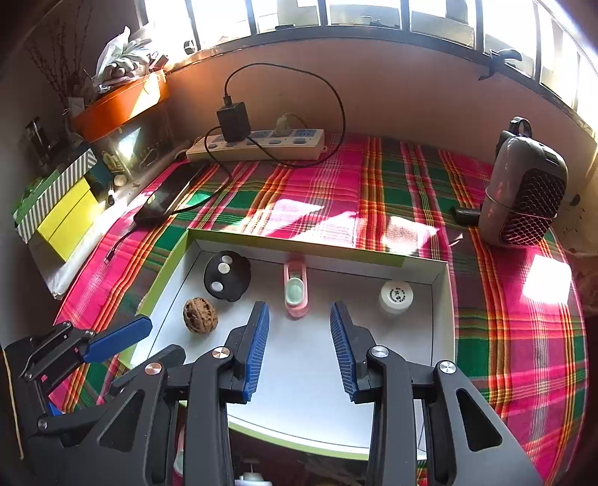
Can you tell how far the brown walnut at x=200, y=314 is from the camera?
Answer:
16.4 cm
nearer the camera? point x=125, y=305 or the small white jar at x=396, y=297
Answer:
the small white jar at x=396, y=297
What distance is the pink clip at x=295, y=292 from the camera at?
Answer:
17.2 cm
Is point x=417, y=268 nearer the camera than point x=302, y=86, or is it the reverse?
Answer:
point x=417, y=268
